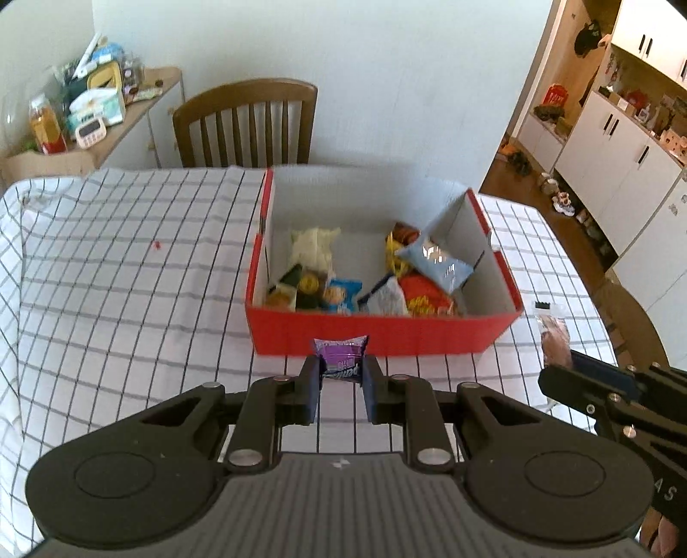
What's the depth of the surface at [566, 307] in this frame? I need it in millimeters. 453 mm
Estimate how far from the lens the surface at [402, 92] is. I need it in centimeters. 101.2 cm
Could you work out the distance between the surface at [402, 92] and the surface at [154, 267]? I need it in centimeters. 103.9 cm
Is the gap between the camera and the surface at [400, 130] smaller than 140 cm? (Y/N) Y
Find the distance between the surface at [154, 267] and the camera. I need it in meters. 0.402 m
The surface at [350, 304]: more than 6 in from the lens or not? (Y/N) Y
